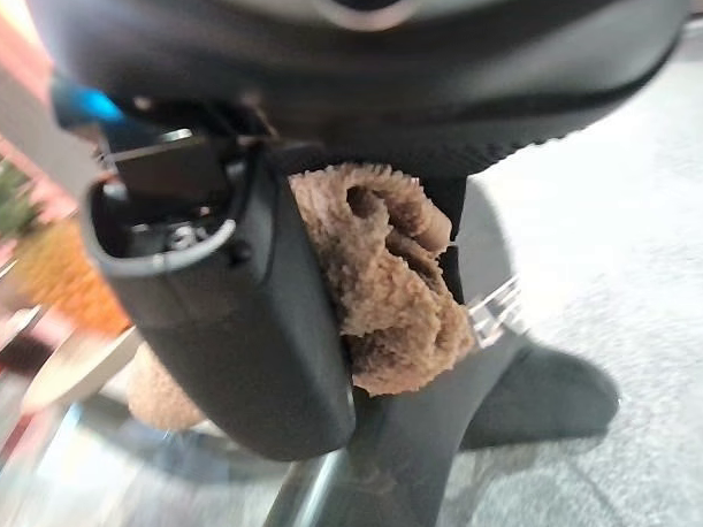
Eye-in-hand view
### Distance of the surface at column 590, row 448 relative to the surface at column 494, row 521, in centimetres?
about 14.1 cm

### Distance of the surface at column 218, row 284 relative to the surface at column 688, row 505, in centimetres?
about 49.8 cm

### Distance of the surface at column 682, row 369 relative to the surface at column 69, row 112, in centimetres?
about 59.0 cm

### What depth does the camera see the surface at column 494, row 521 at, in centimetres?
about 37.5 cm

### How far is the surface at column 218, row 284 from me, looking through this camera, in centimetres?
about 5.6 cm

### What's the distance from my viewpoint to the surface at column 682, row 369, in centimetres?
about 40.9 cm

